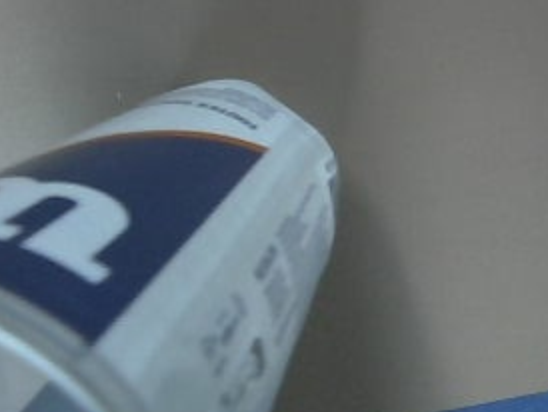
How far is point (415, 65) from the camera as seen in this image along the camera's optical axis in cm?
33.0

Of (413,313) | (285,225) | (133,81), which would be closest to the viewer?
(285,225)

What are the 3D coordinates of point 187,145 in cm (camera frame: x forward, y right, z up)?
(19.4, -1.8, 1.3)

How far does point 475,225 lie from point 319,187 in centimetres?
11.2

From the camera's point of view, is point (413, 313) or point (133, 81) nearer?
point (133, 81)

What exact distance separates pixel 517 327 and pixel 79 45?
191mm

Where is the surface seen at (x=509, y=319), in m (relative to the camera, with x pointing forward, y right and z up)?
(0.352, 0.090, -0.043)

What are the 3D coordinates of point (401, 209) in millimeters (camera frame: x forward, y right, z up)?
(342, 47, -1)

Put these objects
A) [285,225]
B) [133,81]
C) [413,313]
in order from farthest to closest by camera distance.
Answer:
[413,313] > [133,81] > [285,225]

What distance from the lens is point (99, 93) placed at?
0.330m

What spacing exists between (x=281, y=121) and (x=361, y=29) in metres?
0.082

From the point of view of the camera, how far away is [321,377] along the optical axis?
0.355 metres

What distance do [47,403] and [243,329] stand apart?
1.75 inches

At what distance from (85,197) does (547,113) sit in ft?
0.735

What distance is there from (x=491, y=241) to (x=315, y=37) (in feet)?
0.329

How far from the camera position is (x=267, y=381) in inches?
6.41

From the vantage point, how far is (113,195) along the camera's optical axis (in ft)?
0.524

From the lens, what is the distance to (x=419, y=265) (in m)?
0.347

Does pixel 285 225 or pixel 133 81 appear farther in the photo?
pixel 133 81

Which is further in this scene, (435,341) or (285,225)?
(435,341)

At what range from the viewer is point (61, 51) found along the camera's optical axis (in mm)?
327

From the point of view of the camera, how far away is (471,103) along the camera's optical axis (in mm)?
334

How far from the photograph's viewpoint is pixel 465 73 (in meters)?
0.332
